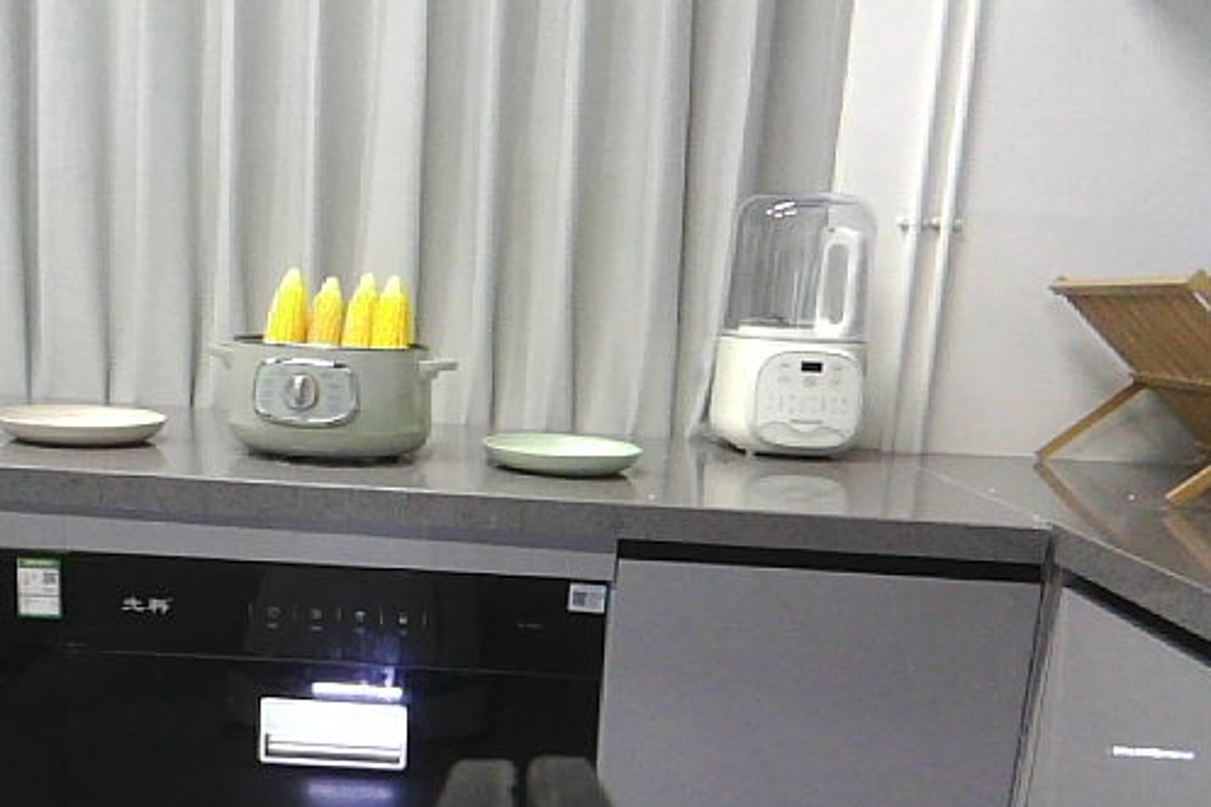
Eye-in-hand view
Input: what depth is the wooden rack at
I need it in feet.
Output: 5.2 ft.
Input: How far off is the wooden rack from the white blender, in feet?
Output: 1.6 ft.
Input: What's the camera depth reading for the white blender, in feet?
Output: 5.6 ft.
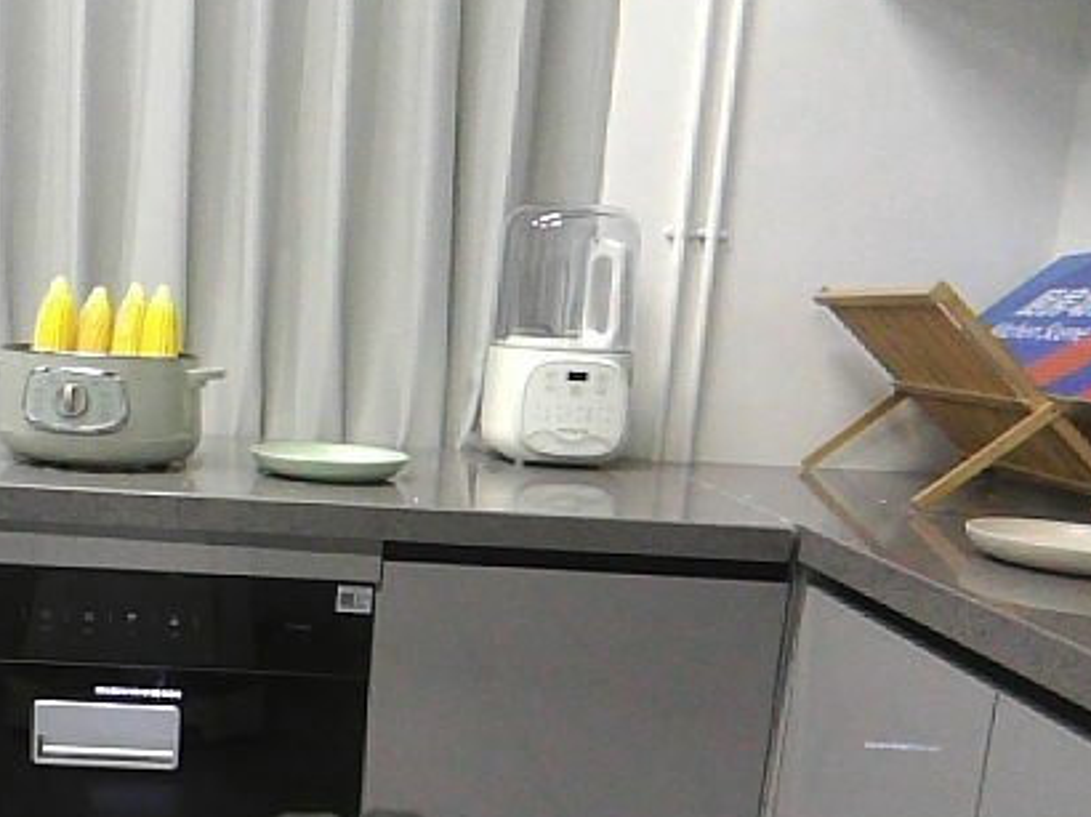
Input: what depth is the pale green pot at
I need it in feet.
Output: 5.0 ft.
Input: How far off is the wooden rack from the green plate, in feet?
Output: 2.7 ft.
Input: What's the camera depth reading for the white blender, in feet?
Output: 6.3 ft.
